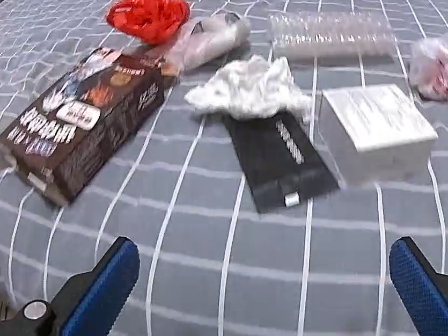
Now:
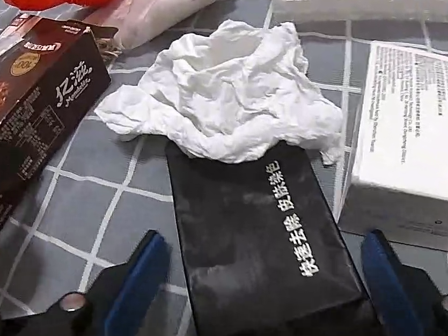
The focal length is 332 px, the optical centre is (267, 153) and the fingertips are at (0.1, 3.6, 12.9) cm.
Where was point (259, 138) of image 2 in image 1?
[273, 108]
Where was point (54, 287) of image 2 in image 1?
[159, 187]
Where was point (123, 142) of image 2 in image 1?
[195, 117]
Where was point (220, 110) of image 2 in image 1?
[253, 97]
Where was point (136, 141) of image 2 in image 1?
[202, 116]
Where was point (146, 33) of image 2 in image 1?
[199, 61]
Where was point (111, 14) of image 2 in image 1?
[170, 49]
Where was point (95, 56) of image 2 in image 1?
[160, 79]
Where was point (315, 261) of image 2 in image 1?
[303, 157]
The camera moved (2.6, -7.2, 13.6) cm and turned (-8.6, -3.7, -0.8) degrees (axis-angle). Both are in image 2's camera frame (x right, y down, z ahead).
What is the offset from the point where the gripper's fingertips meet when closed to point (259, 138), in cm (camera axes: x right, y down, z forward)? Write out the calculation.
In image 1: (273, 108)
Lens distortion: small
Corrected for the turn = (273, 108) rotated by (8.6, 3.7, 0.8) degrees = (296, 56)
Shift in y = 56 − 138 = -82 px
Pixels from centre = 56 − 153 = -97 px
Depth = (focal length × move down − pixels from centre × move ahead) / shift = (332 × (-7.2) − (-97) × 13.6) / (-82) = (-2390.4 − (-1319.2)) / (-82) = -1071.2 / (-82) = 13.1 cm
Right of the camera = (x − centre x) × depth / focal length = (259 − 267) × 13.1 / 332 = -0.3 cm
Down from the camera = (y − centre y) × depth / focal length = (138 − 153) × 13.1 / 332 = -0.6 cm
Offset = (right, down, depth) − fingertips = (-0.3, -0.6, 13.1) − (0.1, 3.6, 12.9) = (-0.4, -4.2, 0.2) cm
Between the fingers? no
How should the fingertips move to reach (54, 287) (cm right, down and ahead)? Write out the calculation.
In image 1: (159, 187)
Lens distortion: too large to triangulate
Depth by eye ≈ 11.5 cm
Right of the camera ≈ -9.3 cm
Down from the camera ≈ 5.9 cm
Offset = (right, down, depth) − fingertips = (-9.3, 5.9, 11.5) − (0.1, 3.6, 12.9) = (-9.4, 2.3, -1.4) cm
Between the fingers? no
